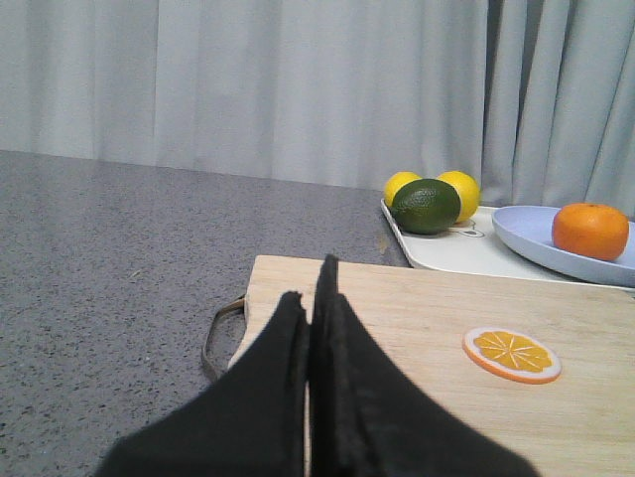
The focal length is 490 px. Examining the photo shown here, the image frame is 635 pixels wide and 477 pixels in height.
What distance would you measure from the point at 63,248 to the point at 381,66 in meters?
0.51

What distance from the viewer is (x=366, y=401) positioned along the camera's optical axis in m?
0.07

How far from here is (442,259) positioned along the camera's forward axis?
50.4cm

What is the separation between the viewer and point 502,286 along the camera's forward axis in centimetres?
41.9

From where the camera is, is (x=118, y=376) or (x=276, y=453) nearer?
(x=276, y=453)

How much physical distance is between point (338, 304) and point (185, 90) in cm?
69.0

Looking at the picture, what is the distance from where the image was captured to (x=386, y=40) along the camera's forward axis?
2.384ft

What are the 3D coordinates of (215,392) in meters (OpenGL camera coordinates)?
(-0.016, -0.027, -0.074)

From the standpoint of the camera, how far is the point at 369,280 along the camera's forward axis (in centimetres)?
39.4

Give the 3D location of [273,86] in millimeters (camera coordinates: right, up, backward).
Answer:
(-68, 196, -740)

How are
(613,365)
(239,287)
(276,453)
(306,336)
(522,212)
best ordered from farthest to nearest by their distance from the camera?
(522,212)
(239,287)
(613,365)
(306,336)
(276,453)

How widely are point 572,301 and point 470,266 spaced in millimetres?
106

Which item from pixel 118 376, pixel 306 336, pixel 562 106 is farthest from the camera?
pixel 562 106

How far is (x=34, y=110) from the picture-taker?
2.403 ft

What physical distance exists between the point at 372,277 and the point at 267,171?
421 mm

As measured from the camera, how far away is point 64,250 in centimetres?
42.6

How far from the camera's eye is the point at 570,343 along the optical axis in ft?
1.09

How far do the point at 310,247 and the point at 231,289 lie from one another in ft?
0.43

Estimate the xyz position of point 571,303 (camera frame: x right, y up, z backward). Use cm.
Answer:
(20.7, -7.1, -40.0)

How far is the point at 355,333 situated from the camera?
0.10 metres

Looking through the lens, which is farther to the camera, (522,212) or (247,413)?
(522,212)

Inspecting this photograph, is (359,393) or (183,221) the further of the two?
(183,221)
